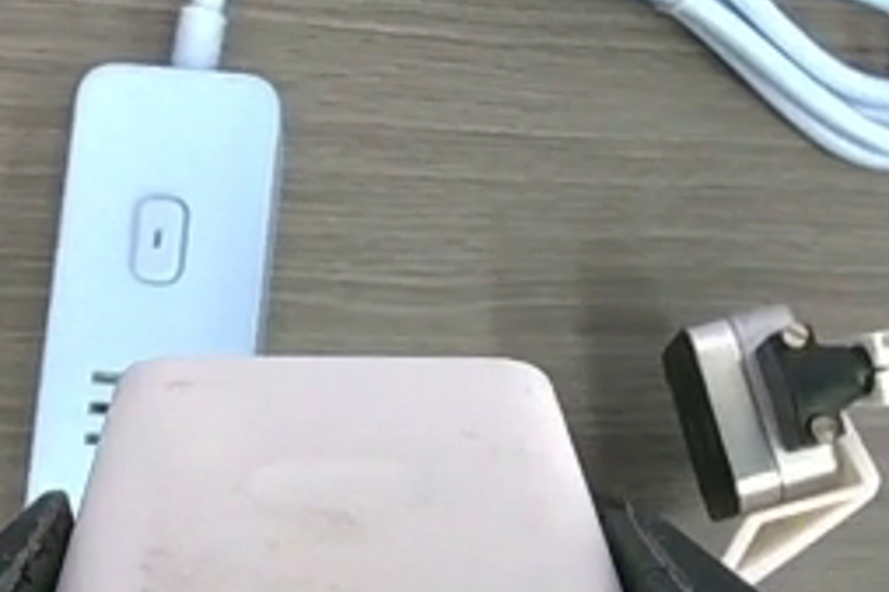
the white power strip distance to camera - 0.291 meters
